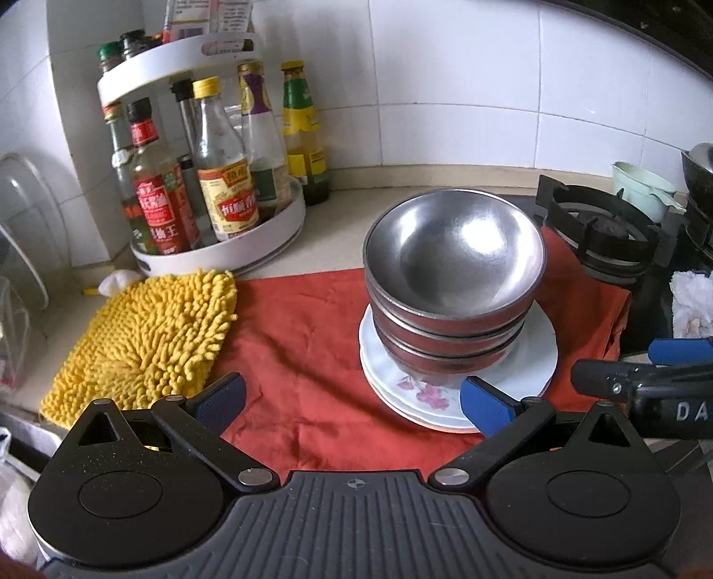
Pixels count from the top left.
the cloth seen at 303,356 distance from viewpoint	0.312 metres.
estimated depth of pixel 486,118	0.537 metres.
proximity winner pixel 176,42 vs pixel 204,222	Pixel 176,42.
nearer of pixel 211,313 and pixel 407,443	Pixel 407,443.
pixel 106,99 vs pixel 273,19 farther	Pixel 273,19.
